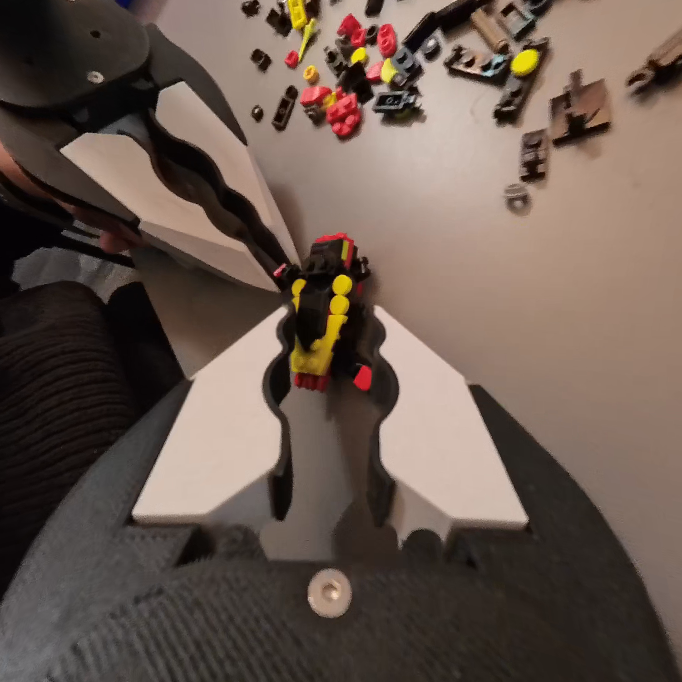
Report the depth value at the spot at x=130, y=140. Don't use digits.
Fifteen centimetres
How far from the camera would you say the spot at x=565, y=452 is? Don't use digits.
Eleven centimetres
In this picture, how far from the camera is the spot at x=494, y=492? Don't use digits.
Seven centimetres
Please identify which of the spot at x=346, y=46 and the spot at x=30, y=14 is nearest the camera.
The spot at x=30, y=14
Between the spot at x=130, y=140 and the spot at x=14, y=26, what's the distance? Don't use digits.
Six centimetres
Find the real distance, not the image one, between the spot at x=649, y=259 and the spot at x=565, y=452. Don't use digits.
Six centimetres
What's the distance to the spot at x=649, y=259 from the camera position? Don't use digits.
Eleven centimetres
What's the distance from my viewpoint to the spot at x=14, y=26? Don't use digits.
Fourteen centimetres
